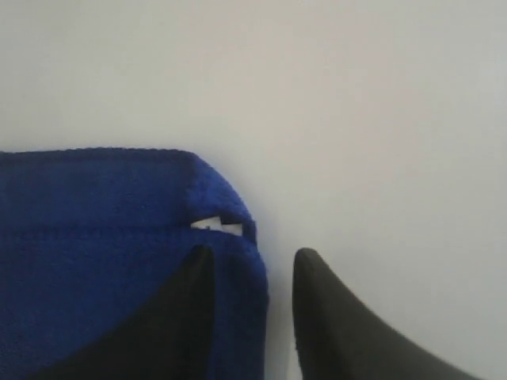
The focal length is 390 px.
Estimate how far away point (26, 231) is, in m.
0.153
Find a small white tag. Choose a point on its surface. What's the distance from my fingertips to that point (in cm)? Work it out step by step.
Where the fingertips would meet: at (250, 277), depth ≈ 12.0 cm
Small white tag: at (218, 226), depth ≈ 13.7 cm
Ahead = object depth − fingertip depth = 13.7 − 12.0 = 1.7 cm
Right of the fingertips ≈ -1.2 cm
Down from the fingertips ≈ -1.3 cm
Total distance = √(ahead² + right² + down²) = √(1.7² + (-1.2)² + (-1.3)²) = 2.5 cm
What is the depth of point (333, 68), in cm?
14.8
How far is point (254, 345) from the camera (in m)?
0.127
